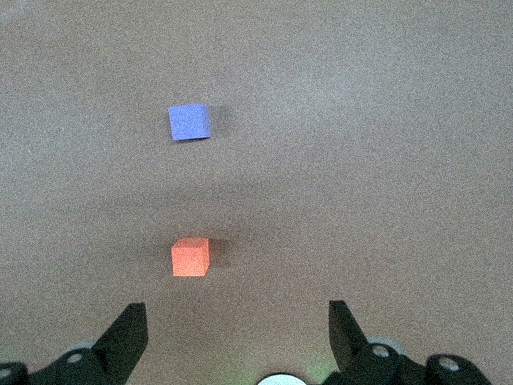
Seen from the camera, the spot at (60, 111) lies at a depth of 63 cm.
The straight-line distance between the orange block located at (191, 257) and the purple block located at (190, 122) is 26 cm.
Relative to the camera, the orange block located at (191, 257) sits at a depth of 61 cm.
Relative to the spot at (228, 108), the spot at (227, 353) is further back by 11 cm.
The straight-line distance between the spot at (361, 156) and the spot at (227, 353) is 54 cm.
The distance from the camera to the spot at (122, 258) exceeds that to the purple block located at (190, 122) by 12 cm.
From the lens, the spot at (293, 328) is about 70 cm away.
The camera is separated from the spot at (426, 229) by 64 cm.
